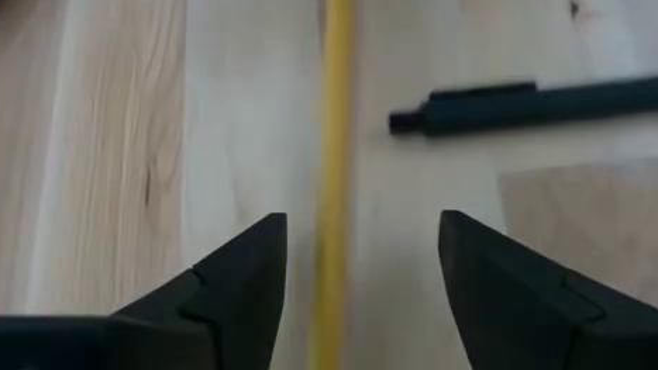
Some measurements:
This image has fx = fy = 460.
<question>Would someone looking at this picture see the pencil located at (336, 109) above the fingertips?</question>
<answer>Yes.</answer>
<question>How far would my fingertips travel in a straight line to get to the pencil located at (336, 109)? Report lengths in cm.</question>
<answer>About 4.0 cm straight-line.</answer>
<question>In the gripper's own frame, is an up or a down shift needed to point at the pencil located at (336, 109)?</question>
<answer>The gripper should go up.</answer>
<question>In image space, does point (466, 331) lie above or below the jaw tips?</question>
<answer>In the picture, point (466, 331) is below the jaw tips.</answer>
